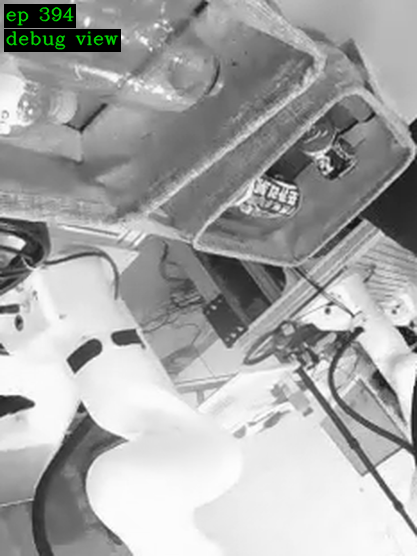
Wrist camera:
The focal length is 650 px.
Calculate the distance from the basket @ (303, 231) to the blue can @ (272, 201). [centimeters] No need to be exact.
Approximately 13cm

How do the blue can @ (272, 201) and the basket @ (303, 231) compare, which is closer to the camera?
The blue can

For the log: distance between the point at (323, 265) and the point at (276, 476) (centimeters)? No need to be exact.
Approximately 168cm

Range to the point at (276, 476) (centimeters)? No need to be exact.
Approximately 316cm

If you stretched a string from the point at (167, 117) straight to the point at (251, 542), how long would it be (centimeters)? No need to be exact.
Approximately 309cm

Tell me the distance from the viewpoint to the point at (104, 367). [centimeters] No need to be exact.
Approximately 84cm

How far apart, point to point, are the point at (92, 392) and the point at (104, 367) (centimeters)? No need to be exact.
Approximately 4cm

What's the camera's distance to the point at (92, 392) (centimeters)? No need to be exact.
Approximately 84cm

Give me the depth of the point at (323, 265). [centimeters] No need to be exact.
Approximately 183cm

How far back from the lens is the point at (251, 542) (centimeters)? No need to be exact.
Approximately 319cm

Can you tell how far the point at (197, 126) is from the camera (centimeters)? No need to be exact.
Approximately 50cm

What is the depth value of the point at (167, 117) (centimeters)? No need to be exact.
Approximately 51cm

